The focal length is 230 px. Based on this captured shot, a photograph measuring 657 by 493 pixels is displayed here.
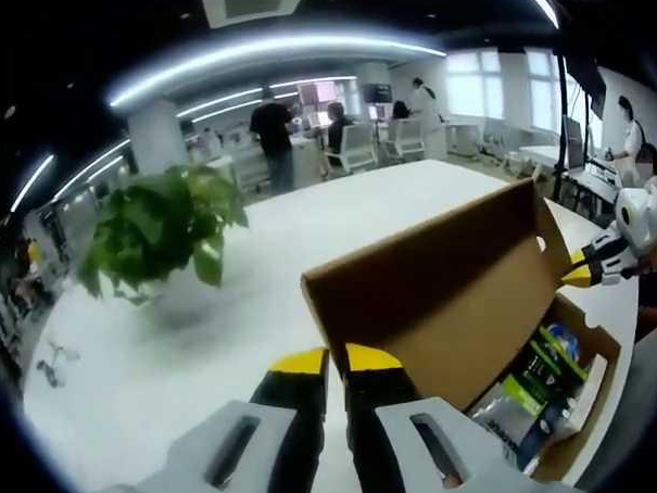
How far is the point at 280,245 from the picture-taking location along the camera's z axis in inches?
23.09

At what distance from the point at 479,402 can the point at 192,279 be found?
62.7 centimetres

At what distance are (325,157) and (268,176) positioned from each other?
0.754 meters

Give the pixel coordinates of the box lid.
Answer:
(437, 285)

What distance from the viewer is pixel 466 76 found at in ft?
10.829

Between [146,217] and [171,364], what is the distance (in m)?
0.264

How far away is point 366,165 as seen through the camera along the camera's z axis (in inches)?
105.27

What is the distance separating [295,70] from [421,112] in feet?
11.017

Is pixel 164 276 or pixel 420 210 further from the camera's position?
pixel 420 210

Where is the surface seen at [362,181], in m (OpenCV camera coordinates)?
(0.140, -0.270, 0.927)

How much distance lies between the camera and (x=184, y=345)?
34.2cm

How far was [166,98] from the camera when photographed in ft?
11.000

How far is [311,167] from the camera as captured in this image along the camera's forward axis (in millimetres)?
2886

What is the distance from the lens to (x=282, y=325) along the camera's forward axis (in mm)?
368

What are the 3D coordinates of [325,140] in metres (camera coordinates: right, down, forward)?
(-0.049, -1.351, 2.723)

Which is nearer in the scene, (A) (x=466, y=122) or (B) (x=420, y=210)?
(B) (x=420, y=210)

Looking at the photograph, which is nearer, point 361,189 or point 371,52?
point 361,189

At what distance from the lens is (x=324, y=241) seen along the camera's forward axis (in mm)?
572
